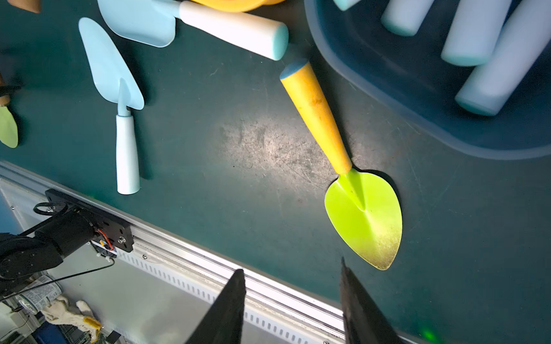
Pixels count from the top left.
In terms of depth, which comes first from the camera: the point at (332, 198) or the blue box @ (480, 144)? the blue box @ (480, 144)
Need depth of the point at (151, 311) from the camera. 53.8 cm
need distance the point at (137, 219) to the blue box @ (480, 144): 45.7 cm
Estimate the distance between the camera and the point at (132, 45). 24.5 cm
